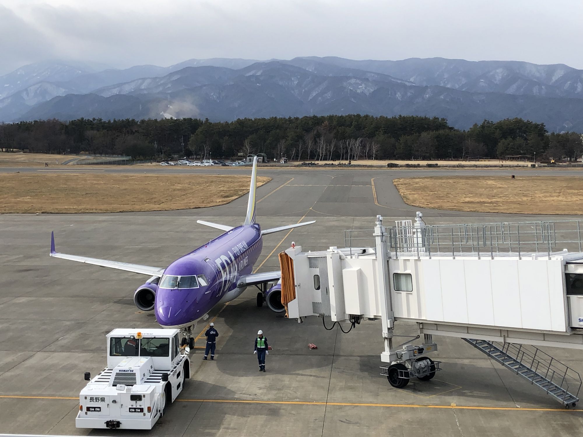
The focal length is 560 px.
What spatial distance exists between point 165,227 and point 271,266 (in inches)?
925

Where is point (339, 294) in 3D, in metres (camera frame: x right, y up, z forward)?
(1.96, -3.10, 22.72)

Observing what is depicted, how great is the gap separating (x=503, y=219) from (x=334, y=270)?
50.1 meters

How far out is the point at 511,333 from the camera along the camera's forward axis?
64.4 ft

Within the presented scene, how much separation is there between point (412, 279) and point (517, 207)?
62937 mm

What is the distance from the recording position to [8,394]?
2188cm

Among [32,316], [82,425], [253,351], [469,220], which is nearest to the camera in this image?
[82,425]

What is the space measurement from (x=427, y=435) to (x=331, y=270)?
7.29 m

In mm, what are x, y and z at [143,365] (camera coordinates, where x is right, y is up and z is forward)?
(-5227, -5217, 19703)

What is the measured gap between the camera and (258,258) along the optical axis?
1971 inches

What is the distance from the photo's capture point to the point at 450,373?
23.6 metres

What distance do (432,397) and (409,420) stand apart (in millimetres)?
2313

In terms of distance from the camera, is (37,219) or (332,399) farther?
(37,219)

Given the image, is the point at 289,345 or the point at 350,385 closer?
the point at 350,385

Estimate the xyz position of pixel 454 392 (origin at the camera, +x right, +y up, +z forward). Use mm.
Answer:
(6265, -6725, 21453)

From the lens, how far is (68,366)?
24.8m

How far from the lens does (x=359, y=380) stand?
23.0 metres

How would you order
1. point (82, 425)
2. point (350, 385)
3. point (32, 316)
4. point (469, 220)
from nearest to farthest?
point (82, 425)
point (350, 385)
point (32, 316)
point (469, 220)

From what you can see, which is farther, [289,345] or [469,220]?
[469,220]

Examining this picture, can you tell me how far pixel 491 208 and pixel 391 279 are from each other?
60.9m

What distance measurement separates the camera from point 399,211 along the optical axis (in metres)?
75.6

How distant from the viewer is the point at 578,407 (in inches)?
787

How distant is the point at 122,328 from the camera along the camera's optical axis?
1122 inches
